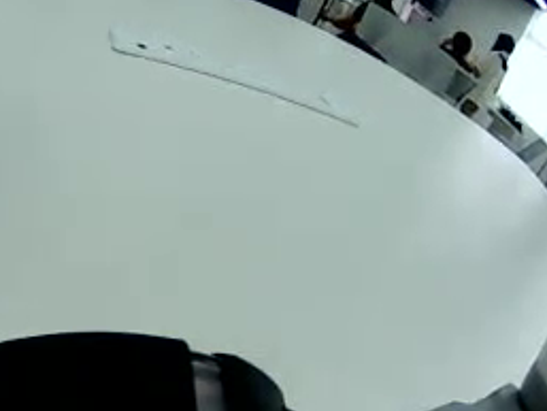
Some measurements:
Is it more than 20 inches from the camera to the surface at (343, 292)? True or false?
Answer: False.
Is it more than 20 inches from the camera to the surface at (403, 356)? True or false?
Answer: False.
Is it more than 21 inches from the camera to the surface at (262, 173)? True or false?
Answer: False.
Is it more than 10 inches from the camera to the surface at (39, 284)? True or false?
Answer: False.
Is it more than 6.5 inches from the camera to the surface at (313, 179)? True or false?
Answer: True.
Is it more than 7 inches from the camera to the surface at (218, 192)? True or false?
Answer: True.
